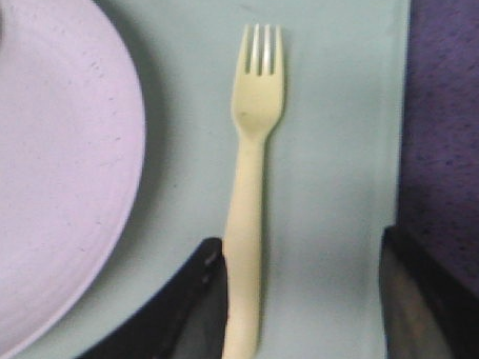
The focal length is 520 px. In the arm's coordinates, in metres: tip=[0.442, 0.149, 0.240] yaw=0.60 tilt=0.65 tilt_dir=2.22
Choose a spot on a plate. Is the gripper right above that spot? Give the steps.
Plate: pixel (55, 121)
Going straight down, the gripper lands at: (322, 279)
Gap right in the image ≈ -0.127 m
Gap up in the image ≈ 0.076 m
Image right, in the arm's axes = (cos(yaw), sin(yaw)) = (cos(0.60), sin(0.60)) = (0.825, 0.565)
Image up, in the arm's axes = (-sin(yaw), cos(yaw)) = (-0.565, 0.825)
Move = gap right × image right + gap up × image up = -0.127 × (0.825, 0.565) + 0.076 × (-0.565, 0.825) = (-0.148, -0.009) m
Goal = tip + move = (0.442, 0.149) + (-0.148, -0.009) = (0.294, 0.140) m
Length of the move = √((-0.148)² + (-0.009)²) = 0.148 m
Lined up (within 0.02 m)? 0.148 ≥ 0.02, so no
